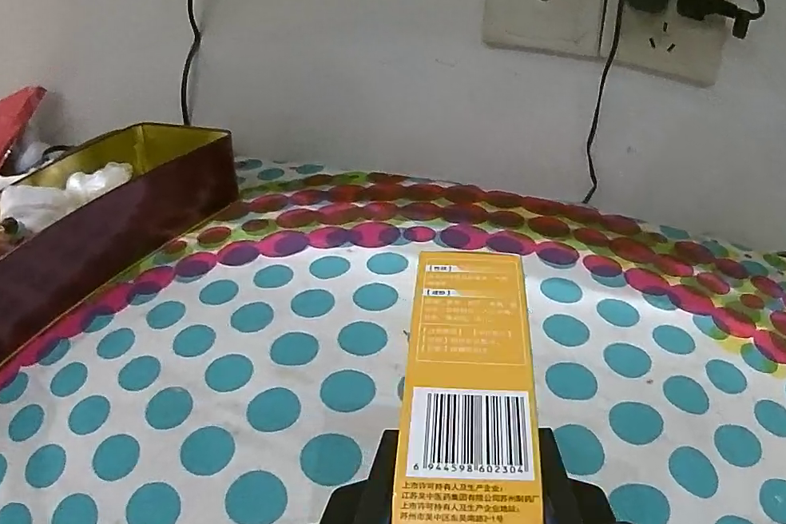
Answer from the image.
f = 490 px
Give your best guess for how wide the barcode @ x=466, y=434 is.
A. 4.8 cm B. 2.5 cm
B
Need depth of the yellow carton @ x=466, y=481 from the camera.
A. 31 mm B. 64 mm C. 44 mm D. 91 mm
D
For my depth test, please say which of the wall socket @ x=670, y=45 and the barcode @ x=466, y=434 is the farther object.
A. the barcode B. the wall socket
B
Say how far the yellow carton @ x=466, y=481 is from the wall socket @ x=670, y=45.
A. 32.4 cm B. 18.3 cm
A
